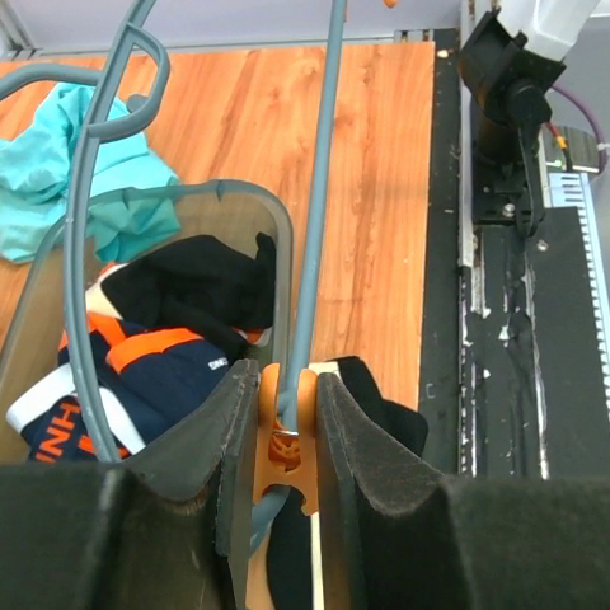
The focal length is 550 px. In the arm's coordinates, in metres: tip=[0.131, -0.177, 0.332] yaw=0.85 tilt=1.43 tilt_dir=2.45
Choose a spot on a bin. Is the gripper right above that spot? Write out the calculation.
Bin: at (228, 209)
Going straight down, the gripper lands at: (368, 554)
Gap right in the picture ≈ -0.117 m
Gap up in the picture ≈ 0.309 m
Picture right, in the arm's axes = (cos(yaw), sin(yaw)) = (cos(0.85), sin(0.85)) = (0.660, 0.751)
Picture up, in the arm's axes = (-sin(yaw), cos(yaw)) = (-0.751, 0.660)
Move = gap right × picture right + gap up × picture up = -0.117 × (0.660, 0.751) + 0.309 × (-0.751, 0.660) = (-0.309, 0.116) m
New position = tip + move = (0.131, -0.177) + (-0.309, 0.116) = (-0.178, -0.061) m
Length of the move = √((-0.309)² + 0.116²) = 0.330 m
Lined up (within 0.02 m)? 0.330 ≥ 0.02, so no
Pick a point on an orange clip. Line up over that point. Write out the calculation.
Orange clip: at (284, 447)
Going straight down, the gripper lands at: (368, 554)
Gap right in the picture ≈ -0.001 m
Gap up in the picture ≈ -0.021 m, ignoring height (the point only appears above the landing spot because of the viewpoint)
Picture right, in the arm's axes = (cos(yaw), sin(yaw)) = (cos(0.85), sin(0.85)) = (0.660, 0.751)
Picture up, in the arm's axes = (-sin(yaw), cos(yaw)) = (-0.751, 0.660)
Move = gap right × picture right + gap up × picture up = -0.001 × (0.660, 0.751) + (-0.021) × (-0.751, 0.660) = (0.015, -0.015) m
New position = tip + move = (0.131, -0.177) + (0.015, -0.015) = (0.146, -0.192) m
Length of the move = √(0.015² + (-0.015)²) = 0.021 m
Lined up before the move (within 0.02 m)? 0.021 ≥ 0.02, so no
